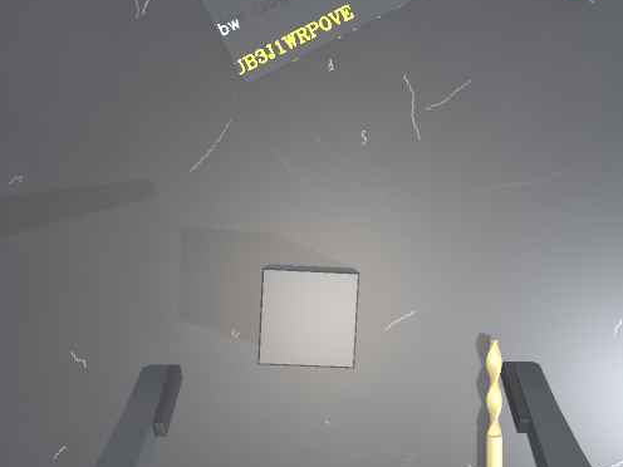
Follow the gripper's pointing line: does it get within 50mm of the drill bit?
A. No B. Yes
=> A
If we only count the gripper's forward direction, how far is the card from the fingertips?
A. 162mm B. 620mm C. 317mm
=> A
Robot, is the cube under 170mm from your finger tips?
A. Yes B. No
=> A
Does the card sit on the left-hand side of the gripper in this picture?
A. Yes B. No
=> A
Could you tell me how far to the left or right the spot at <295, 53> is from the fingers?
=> left: 18mm
